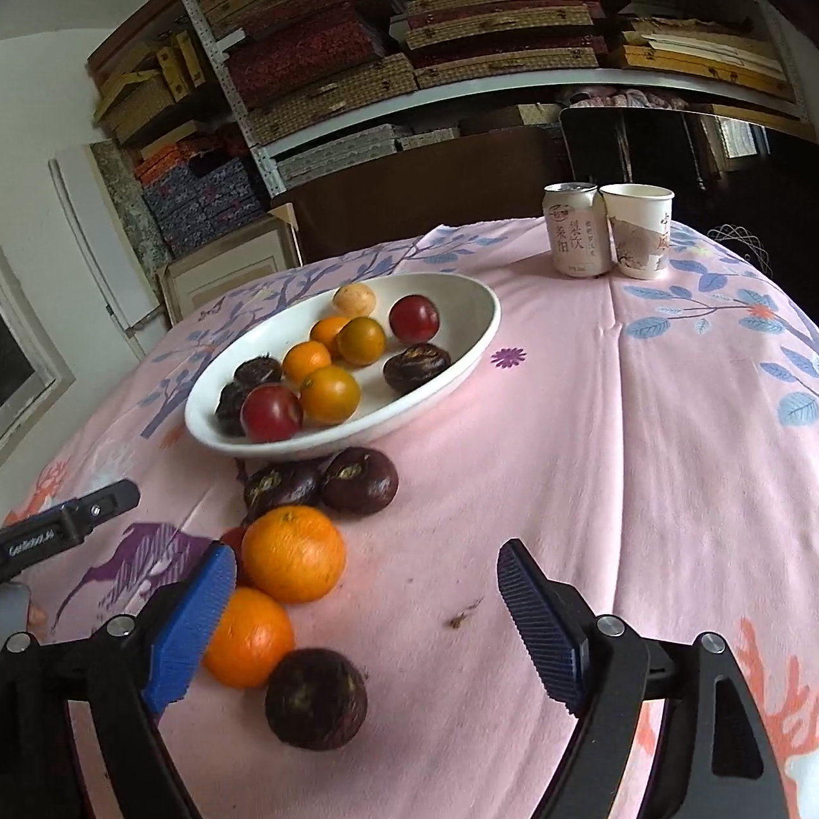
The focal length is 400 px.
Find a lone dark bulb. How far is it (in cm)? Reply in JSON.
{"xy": [316, 699], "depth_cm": 11.8}
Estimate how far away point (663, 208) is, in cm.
22.7
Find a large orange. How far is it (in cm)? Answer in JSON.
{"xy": [295, 553], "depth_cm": 15.7}
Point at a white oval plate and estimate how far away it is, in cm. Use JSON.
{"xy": [469, 311], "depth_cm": 29.6}
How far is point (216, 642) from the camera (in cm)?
13.5
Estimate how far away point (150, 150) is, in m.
1.12
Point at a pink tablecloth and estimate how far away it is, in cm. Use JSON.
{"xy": [657, 453], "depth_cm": 16.2}
